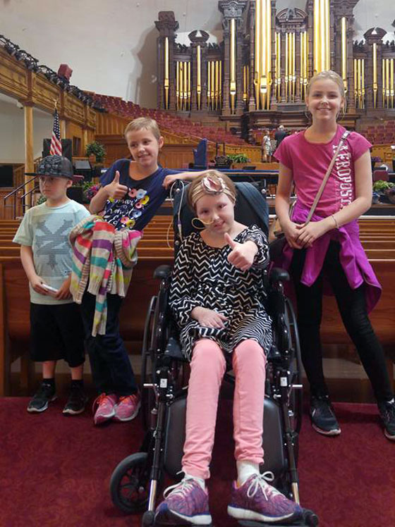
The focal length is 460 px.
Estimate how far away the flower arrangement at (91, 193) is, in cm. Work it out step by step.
Edges: (99, 183), (86, 203)
Actual span ≈ 29.6 cm
Span in the image = √((99 - 86)² + (203 - 183)²) = 24 px
Depth = focal length × actual span / span in the image = 460 × 29.6 / 24 = 567.3 cm
